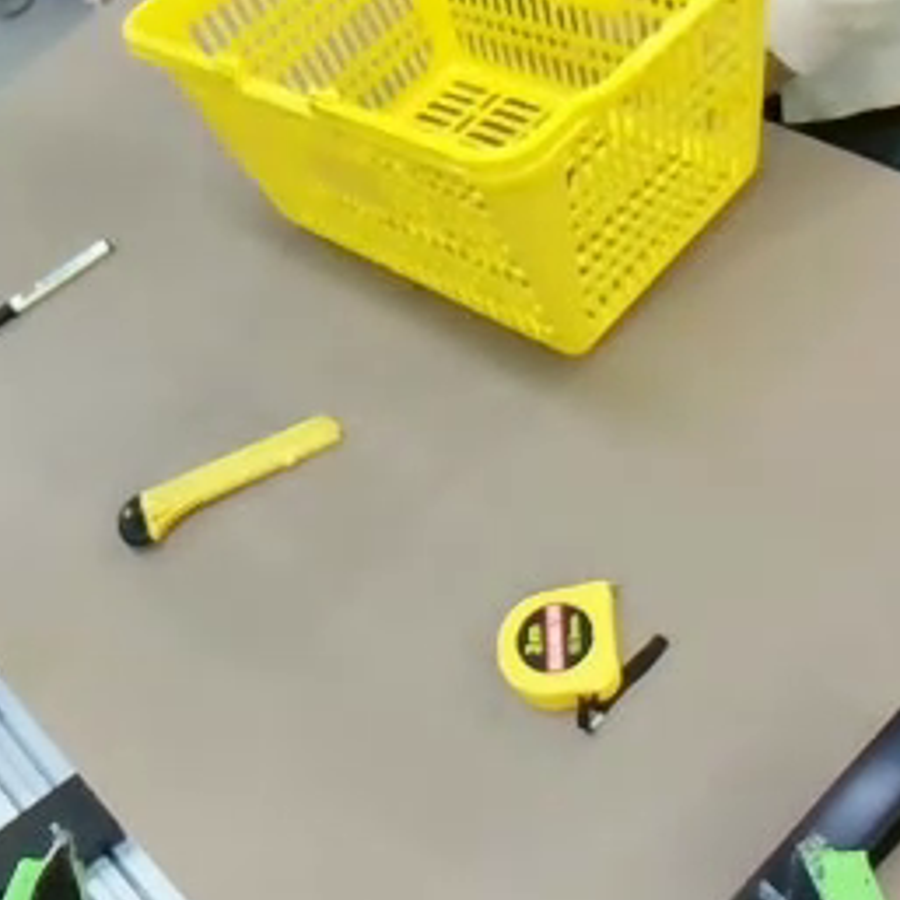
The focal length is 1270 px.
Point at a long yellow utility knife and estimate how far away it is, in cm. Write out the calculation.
Location: (225, 485)
Endpoints: (120, 533), (336, 425)
Apparent size = √((336 − 120)² + (533 − 425)²) = 241 px
Actual size ≈ 14.4 cm
Depth = focal length × actual size / apparent size = 1270 × 14.4 / 241 = 75.9 cm
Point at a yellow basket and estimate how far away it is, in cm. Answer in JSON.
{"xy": [481, 54], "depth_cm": 89.8}
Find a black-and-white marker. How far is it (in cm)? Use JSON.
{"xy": [33, 295], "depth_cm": 92.6}
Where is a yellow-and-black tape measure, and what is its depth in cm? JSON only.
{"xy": [565, 649], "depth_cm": 60.7}
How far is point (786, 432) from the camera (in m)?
0.662
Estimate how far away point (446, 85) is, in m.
0.912
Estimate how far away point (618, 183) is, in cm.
64.0
